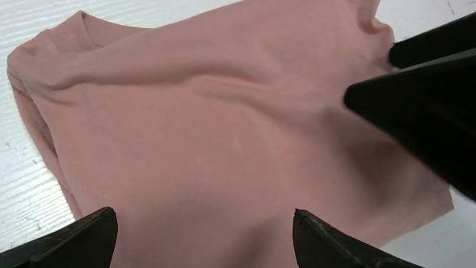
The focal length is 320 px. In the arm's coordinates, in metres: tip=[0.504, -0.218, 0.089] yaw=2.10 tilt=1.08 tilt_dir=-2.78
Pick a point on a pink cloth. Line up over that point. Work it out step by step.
Pink cloth: pixel (205, 125)
Spot straight below the gripper: (185, 220)
Error right in the image ~ 0.011 m
Error up in the image ~ 0.058 m
Image right, in the arm's axes = (cos(yaw), sin(yaw)) = (cos(2.10), sin(2.10)) = (-0.505, 0.863)
Image up, in the arm's axes = (-sin(yaw), cos(yaw)) = (-0.863, -0.505)
Move = error right * image right + error up * image up = 0.011 * (-0.505, 0.863) + 0.058 * (-0.863, -0.505) = (-0.056, -0.020) m
New position = tip + move = (0.504, -0.218) + (-0.056, -0.020) = (0.448, -0.238) m
Distance to move = sqrt((-0.056)**2 + (-0.020)**2) = 0.059 m
Lined up already (within 0.02 m)? 0.059 >= 0.02, so no
